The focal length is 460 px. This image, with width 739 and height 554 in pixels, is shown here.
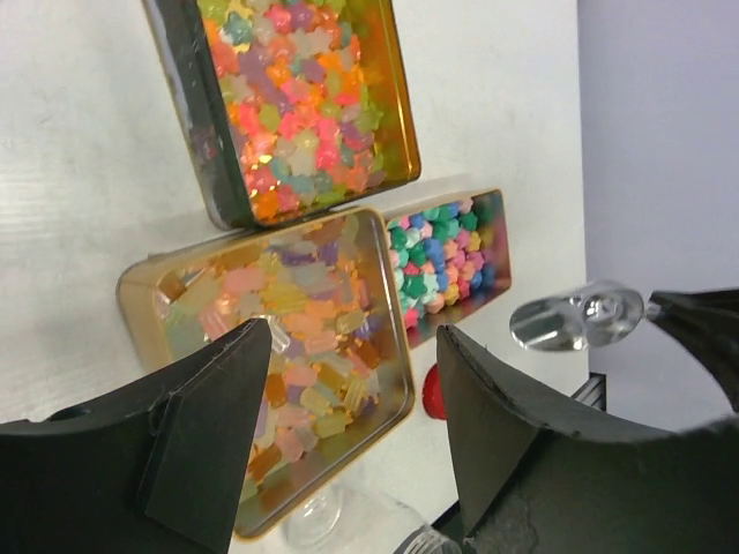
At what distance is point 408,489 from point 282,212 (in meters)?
0.32

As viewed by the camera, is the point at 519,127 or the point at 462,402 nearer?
the point at 462,402

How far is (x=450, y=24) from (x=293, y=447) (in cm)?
45.1

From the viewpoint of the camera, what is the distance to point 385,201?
430 mm

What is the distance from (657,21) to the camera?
68.6cm

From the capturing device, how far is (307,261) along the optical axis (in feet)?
1.14

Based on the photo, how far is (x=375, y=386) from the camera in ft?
1.35

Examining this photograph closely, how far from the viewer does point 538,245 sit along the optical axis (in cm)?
65.8

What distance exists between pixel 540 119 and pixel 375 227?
420 millimetres

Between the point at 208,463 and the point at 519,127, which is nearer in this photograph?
the point at 208,463

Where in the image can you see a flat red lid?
(432, 392)

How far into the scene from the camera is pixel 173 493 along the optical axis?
80 millimetres

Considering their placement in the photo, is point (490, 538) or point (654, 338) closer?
point (490, 538)

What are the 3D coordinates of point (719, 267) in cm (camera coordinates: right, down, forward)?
(55.0, -2.3, 69.9)

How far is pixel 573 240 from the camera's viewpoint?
74.4cm

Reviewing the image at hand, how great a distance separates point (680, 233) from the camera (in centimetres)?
72.5

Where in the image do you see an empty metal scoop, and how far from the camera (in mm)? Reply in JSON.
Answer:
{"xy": [575, 320], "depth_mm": 385}

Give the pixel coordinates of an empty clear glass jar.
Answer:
[330, 521]

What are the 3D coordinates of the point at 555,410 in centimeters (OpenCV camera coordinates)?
(3.3, 2.2, 7.8)

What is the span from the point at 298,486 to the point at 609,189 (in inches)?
28.68
